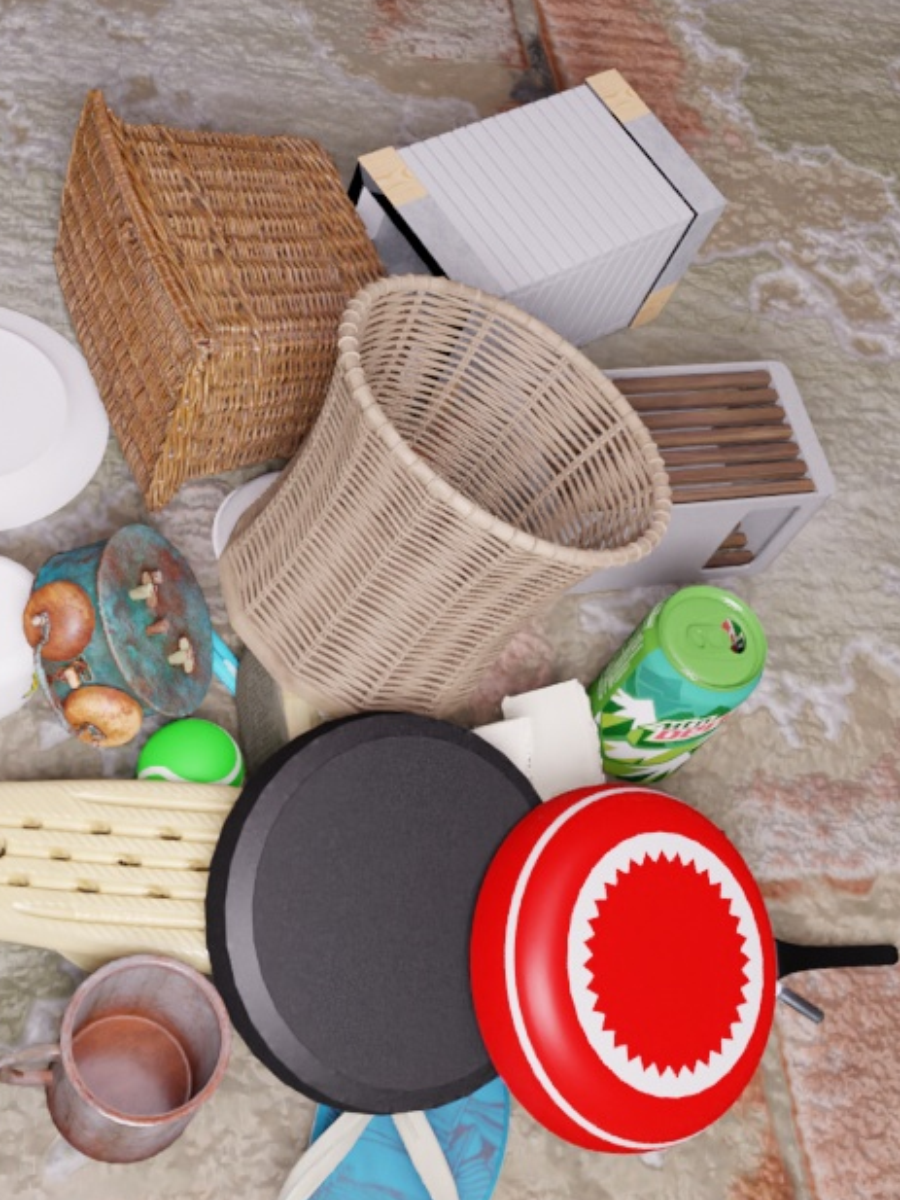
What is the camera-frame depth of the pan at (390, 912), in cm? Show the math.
Opposite edges: (371, 712), (371, 1113)
Actual size across the line of sight ~ 23.4 cm
Size in the image = 1113 - 712 = 401 px
Focal length ~ 1780 px
Distance from the camera = focal length * actual size / size in the image = 1780 * 23.4 / 401 = 103.9 cm
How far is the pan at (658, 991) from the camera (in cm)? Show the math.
Opposite edges: (471, 988), (898, 953)
Actual size across the line of sight ~ 25.8 cm
Size in the image = sqrt((898 - 471)**2 + (988 - 953)**2) = 428 px
Distance from the camera = focal length * actual size / size in the image = 1780 * 25.8 / 428 = 107.3 cm
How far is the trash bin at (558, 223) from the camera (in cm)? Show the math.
Opposite edges: (393, 274), (700, 168)
Actual size across the line of sight ~ 24.4 cm
Size in the image = sqrt((700 - 393)**2 + (274 - 168)**2) = 325 px
Distance from the camera = focal length * actual size / size in the image = 1780 * 24.4 / 325 = 133.6 cm
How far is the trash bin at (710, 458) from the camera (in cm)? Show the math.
Opposite edges: (782, 362), (577, 591)
Actual size across the line of sight ~ 21.9 cm
Size in the image = sqrt((782 - 577)**2 + (591 - 362)**2) = 307 px
Distance from the camera = focal length * actual size / size in the image = 1780 * 21.9 / 307 = 127.0 cm
